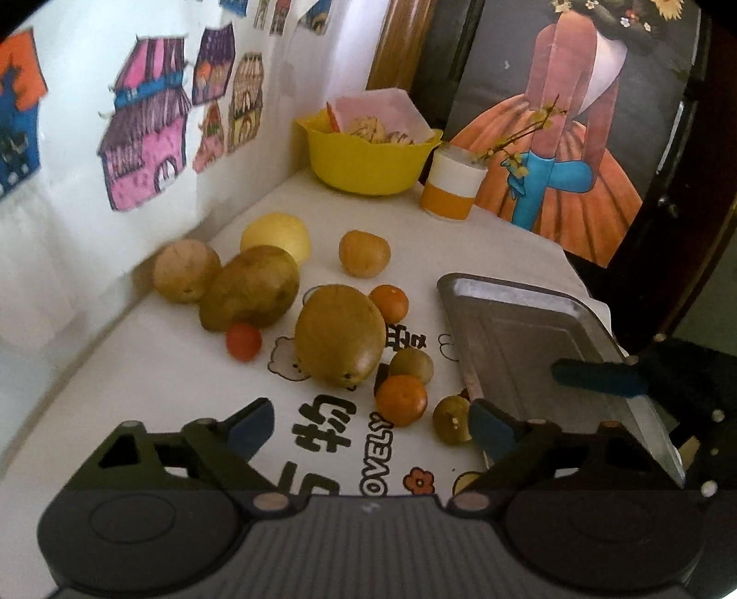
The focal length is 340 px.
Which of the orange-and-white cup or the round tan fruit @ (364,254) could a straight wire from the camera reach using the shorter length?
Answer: the round tan fruit
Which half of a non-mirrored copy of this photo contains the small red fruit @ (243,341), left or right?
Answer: left
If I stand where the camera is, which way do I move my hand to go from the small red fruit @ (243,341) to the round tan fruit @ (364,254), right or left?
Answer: right
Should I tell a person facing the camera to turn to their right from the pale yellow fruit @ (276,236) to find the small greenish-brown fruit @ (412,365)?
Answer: no
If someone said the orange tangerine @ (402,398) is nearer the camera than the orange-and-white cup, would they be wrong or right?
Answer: right
